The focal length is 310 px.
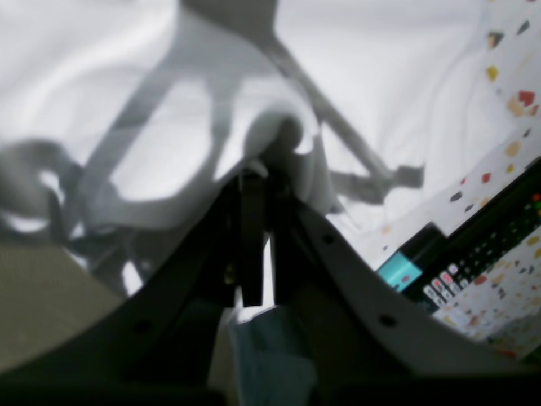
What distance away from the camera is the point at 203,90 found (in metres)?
0.12

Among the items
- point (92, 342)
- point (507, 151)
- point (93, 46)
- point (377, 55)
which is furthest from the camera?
point (507, 151)

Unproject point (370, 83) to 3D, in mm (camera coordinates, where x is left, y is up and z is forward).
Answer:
(-51, 62, 161)

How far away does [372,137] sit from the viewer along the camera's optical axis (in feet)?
0.57

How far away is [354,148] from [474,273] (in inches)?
5.61

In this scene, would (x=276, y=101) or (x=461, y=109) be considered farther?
(x=461, y=109)

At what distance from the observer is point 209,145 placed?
121mm

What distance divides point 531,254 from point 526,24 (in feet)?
0.63

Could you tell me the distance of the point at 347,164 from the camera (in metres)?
0.18

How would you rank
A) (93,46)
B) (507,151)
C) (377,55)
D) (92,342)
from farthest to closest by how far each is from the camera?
(507,151) → (377,55) → (93,46) → (92,342)

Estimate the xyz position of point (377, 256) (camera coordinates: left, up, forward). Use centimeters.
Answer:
(-7.5, -3.7, 22.0)

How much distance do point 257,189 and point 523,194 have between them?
8.74 inches

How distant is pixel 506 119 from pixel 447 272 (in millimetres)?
109

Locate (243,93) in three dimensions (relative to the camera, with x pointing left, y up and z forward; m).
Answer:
(0.010, 0.042, 0.117)

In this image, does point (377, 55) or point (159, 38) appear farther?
point (377, 55)

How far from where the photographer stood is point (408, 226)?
0.22 meters

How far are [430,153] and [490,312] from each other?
0.637ft

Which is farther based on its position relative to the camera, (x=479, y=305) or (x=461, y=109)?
(x=479, y=305)

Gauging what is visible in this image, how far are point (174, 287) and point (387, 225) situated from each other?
177mm

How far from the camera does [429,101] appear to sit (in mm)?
179

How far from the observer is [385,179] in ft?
0.64

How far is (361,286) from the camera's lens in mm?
66

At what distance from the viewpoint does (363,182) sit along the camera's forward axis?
7.50 inches
